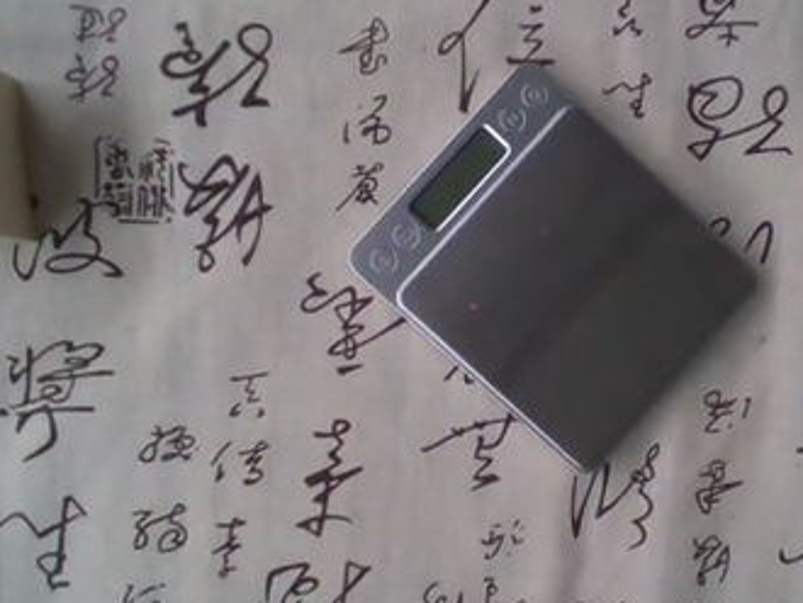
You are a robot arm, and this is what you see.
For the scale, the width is 0.122 m.
